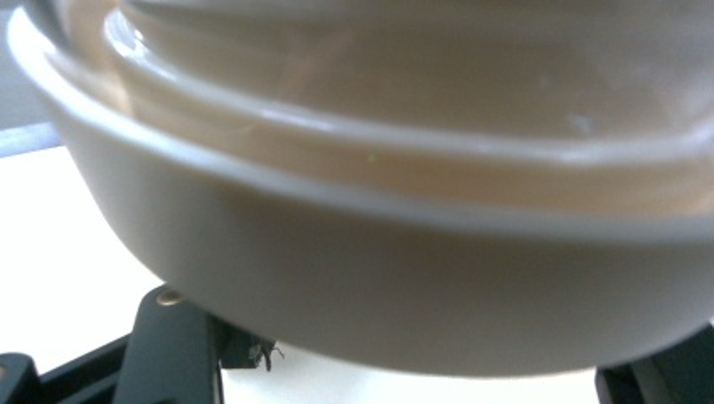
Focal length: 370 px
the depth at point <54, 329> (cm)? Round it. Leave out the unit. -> 21
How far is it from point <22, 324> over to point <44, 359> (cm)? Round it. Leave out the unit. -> 3
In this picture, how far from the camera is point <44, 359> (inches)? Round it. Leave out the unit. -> 8
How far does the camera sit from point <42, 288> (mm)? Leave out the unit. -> 228
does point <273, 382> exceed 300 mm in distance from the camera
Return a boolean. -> False
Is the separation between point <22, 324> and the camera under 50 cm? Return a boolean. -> True
